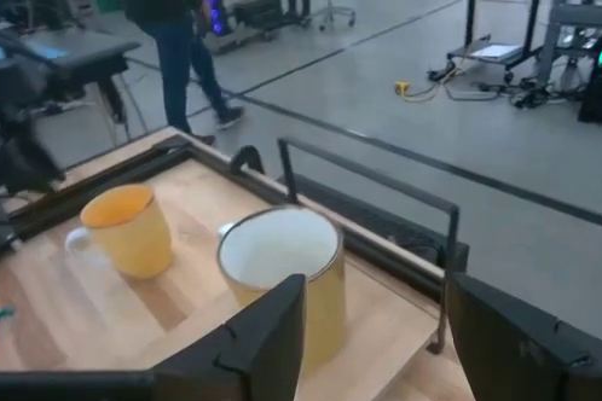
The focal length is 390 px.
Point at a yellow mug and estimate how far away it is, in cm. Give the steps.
Pixel: (123, 219)
Edge pixels: (113, 264), (144, 184)
Size in pixels = √((144 − 113)² + (264 − 184)²) = 86 px
True size ≈ 10.5 cm
Distance from the camera = focal length × true size ÷ size in pixels = 390 × 10.5 ÷ 86 = 47.6 cm
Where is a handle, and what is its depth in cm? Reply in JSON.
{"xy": [403, 187], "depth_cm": 30.0}
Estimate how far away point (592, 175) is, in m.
1.916
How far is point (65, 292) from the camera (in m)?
0.509
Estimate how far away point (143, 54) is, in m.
4.532
